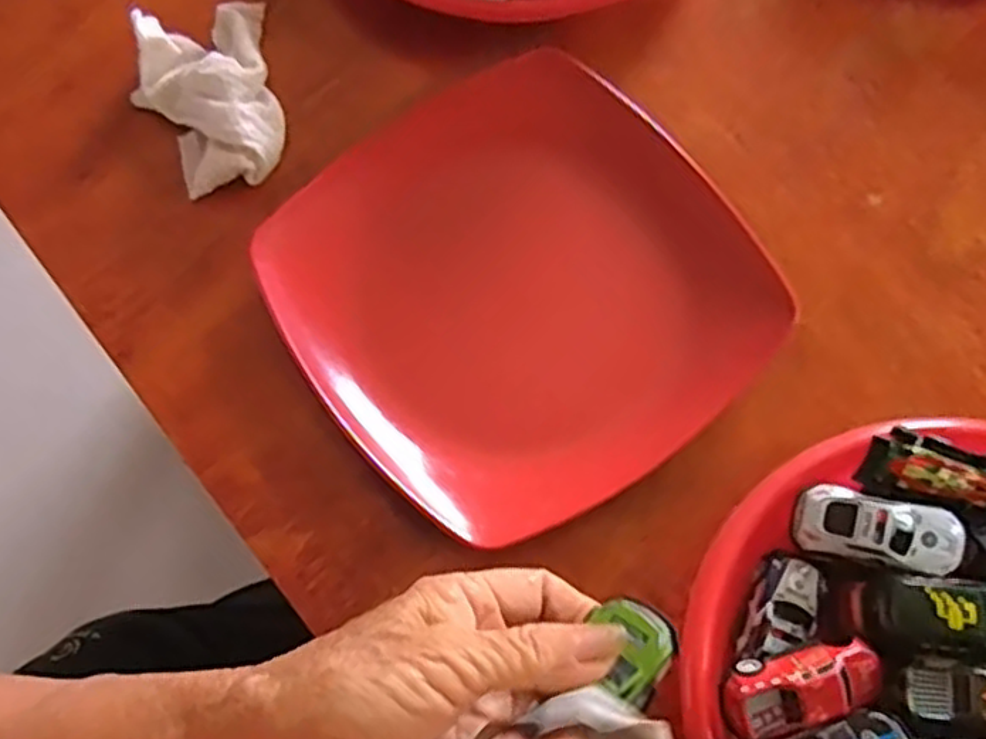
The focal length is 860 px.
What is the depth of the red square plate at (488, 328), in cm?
41.1
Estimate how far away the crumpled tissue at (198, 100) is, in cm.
44.1
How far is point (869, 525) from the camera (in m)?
0.346
